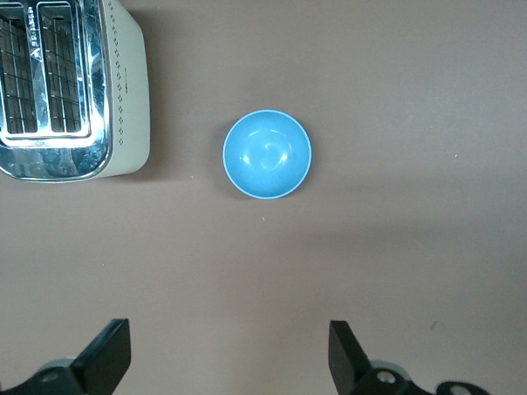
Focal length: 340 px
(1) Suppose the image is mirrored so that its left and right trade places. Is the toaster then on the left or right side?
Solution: Right
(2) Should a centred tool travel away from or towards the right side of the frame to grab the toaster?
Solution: Away from
